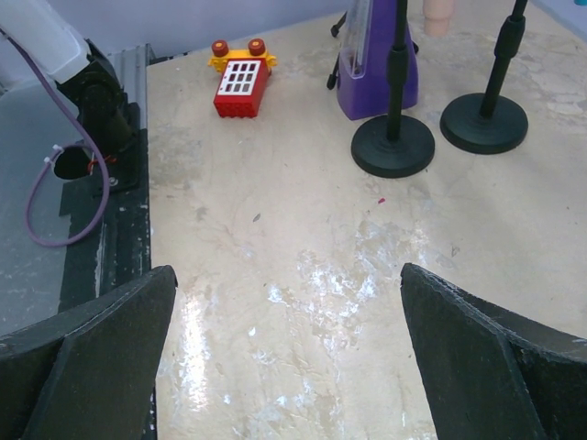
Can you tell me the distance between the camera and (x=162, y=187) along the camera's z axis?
22.28 inches

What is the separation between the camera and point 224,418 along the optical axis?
37.3cm

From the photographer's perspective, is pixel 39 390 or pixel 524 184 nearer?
pixel 39 390

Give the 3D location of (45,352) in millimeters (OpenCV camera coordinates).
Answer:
(-46, 25, 73)

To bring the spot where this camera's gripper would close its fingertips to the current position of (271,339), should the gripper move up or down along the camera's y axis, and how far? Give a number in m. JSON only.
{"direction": "down", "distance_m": 0.096}

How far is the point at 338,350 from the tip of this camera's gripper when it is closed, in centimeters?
27.3

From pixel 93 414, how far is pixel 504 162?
1.759ft

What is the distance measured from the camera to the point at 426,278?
0.399 ft

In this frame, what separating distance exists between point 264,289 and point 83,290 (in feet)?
0.729

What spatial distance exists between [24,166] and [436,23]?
0.626 metres

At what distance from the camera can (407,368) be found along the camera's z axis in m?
0.377

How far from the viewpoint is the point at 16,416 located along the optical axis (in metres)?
0.065

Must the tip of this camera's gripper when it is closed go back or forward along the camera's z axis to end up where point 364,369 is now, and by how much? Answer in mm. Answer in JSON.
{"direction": "forward", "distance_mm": 234}

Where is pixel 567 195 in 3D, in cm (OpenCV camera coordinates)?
(32.0, -2.8, 46.6)

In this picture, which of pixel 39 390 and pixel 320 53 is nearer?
pixel 39 390

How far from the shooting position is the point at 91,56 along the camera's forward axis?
0.498 m

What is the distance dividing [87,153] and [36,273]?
20.8 cm

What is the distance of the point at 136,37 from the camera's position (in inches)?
30.98

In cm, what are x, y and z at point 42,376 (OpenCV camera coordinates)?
(-4.6, 2.9, 7.1)

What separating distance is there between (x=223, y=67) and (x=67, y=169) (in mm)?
299

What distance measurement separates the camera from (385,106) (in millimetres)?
579

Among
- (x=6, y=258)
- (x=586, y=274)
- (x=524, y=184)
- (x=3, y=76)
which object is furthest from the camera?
(x=3, y=76)

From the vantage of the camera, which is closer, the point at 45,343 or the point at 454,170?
the point at 45,343

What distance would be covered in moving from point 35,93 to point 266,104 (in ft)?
1.538

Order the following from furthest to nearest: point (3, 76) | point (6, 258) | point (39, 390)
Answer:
point (3, 76) > point (6, 258) > point (39, 390)

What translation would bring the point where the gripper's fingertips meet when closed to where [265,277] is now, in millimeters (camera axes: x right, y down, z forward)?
(-29, 38, 309)

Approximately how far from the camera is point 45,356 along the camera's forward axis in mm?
72
